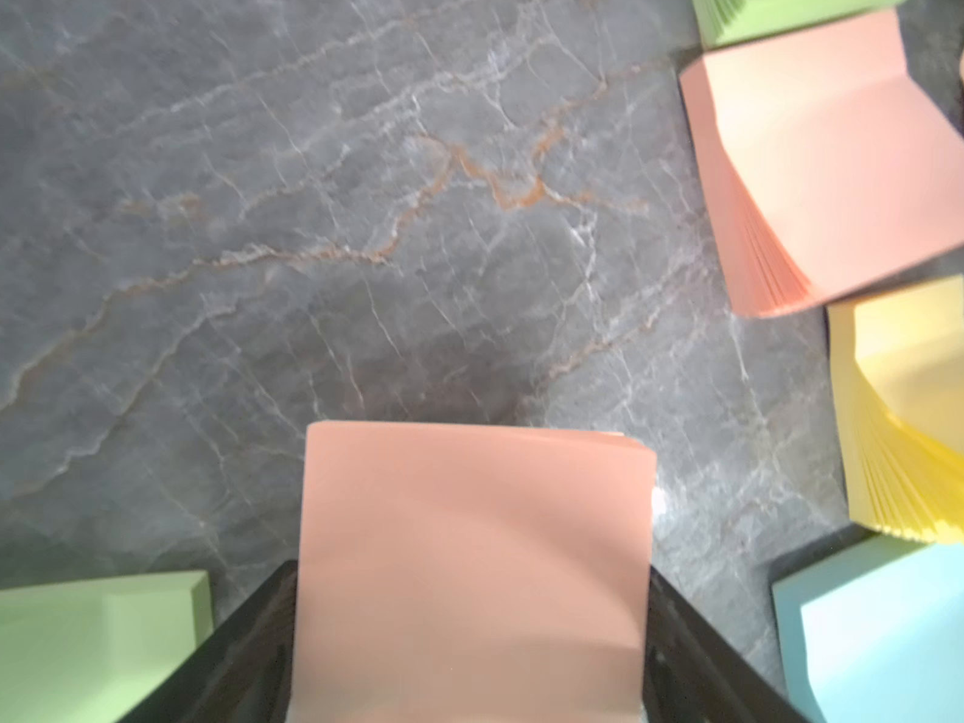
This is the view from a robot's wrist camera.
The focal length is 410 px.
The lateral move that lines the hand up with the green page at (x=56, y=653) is 93 mm to the left.
